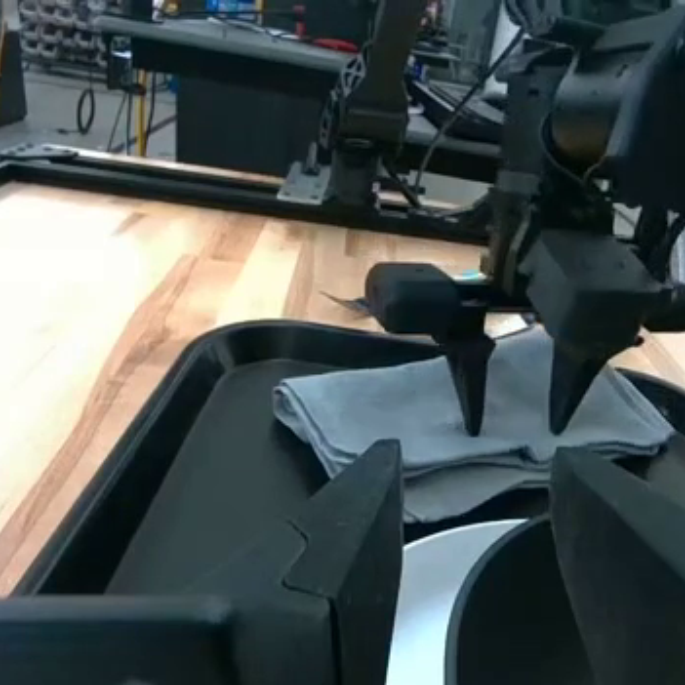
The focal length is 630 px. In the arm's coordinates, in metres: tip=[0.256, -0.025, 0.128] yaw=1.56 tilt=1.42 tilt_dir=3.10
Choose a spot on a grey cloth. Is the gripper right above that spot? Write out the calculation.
Grey cloth: at (377, 414)
Where the gripper would land: below the picture
Error right in the picture: about -0.012 m
Error up in the picture: about 0.223 m
Picture right, in the arm's axes = (cos(yaw), sin(yaw)) = (cos(1.56), sin(1.56)) = (0.011, 1.000)
Picture up, in the arm's axes = (-sin(yaw), cos(yaw)) = (-1.000, 0.011)
Move = error right * picture right + error up * picture up = -0.012 * (0.011, 1.000) + 0.223 * (-1.000, 0.011) = (-0.223, -0.010) m
Goal = tip + move = (0.256, -0.025) + (-0.223, -0.010) = (0.033, -0.035) m
Length of the move = sqrt((-0.223)^2 + (-0.010)^2) = 0.223 m
Lined up (within 0.02 m)? 0.223 >= 0.02, so no
